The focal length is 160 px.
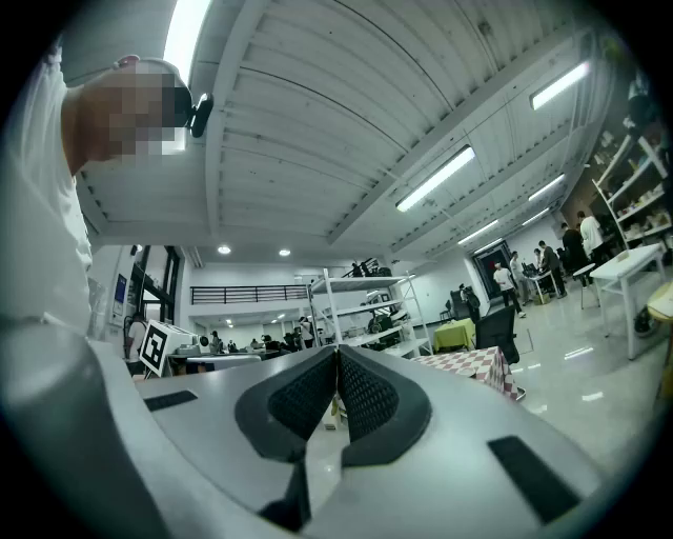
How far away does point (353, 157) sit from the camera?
1580mm

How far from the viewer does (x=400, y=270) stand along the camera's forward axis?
20.087 ft

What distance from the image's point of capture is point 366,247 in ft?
11.654

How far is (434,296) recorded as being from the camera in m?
5.589

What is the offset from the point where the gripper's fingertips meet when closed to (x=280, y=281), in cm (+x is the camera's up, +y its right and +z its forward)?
(-59.2, -293.2, 779.2)

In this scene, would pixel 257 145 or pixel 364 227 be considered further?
pixel 364 227

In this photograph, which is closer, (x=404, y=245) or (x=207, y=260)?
(x=404, y=245)

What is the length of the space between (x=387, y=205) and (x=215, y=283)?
778.5cm

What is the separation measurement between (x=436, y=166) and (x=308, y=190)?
72.74 inches

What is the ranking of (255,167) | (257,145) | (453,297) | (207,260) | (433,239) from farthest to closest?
(207,260), (453,297), (433,239), (255,167), (257,145)

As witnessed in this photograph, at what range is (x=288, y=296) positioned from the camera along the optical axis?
800.6cm

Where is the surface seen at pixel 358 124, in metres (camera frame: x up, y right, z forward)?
(1.411, 0.202, 1.232)

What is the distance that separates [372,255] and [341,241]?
37.33 inches

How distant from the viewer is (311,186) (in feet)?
6.137

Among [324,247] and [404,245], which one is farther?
[404,245]

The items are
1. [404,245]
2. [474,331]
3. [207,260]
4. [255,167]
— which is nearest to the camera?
[255,167]

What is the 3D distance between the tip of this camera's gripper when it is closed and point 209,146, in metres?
1.716

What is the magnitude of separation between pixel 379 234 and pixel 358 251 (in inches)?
23.31

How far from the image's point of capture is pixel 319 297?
819.4cm

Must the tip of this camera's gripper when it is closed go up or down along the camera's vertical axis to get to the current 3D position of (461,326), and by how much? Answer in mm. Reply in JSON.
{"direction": "down", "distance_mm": 997}

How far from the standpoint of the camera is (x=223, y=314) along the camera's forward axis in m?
6.173

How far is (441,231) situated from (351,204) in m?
3.021

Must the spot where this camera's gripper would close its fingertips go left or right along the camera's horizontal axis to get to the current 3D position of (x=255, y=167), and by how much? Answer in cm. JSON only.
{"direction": "left", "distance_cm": 87.1}

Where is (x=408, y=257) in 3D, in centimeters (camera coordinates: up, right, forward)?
(35.7, 216.9, 459.8)

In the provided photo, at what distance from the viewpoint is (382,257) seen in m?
3.777

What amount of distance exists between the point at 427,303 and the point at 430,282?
2.805 ft

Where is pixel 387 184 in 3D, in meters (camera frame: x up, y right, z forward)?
(1.090, 0.648, 1.865)
